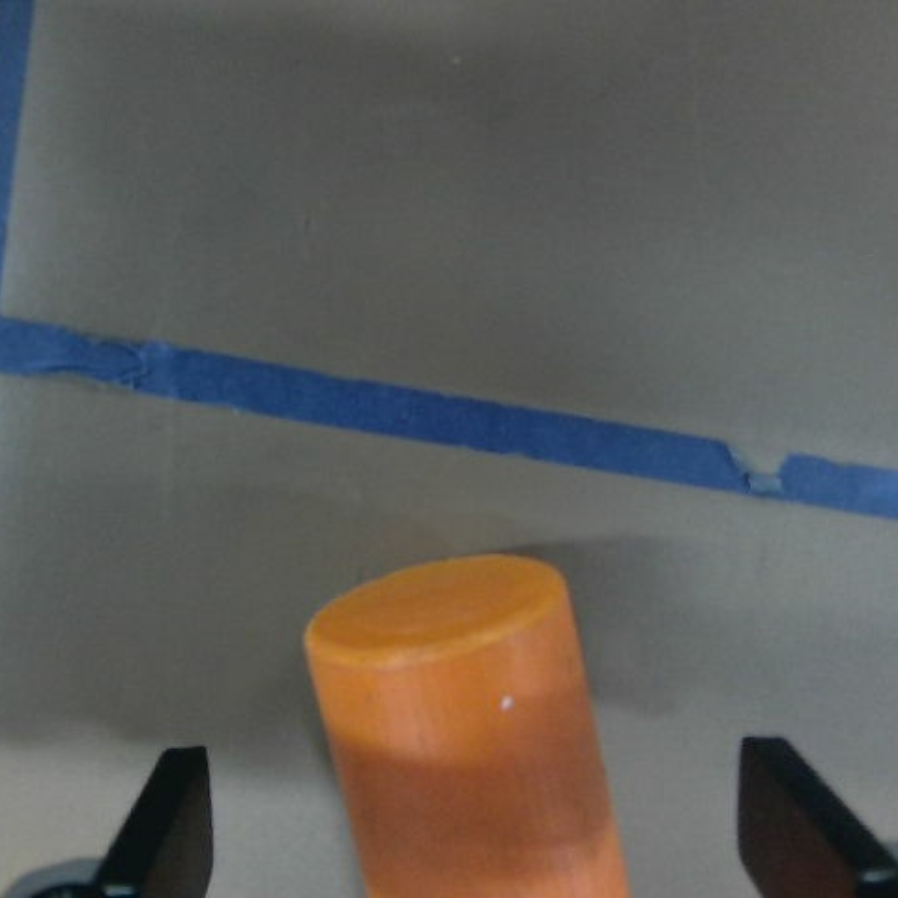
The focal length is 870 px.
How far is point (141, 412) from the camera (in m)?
0.162
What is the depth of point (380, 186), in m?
0.161
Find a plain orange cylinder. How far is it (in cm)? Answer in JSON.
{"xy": [446, 665], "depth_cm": 13.4}
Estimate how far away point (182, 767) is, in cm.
13.7
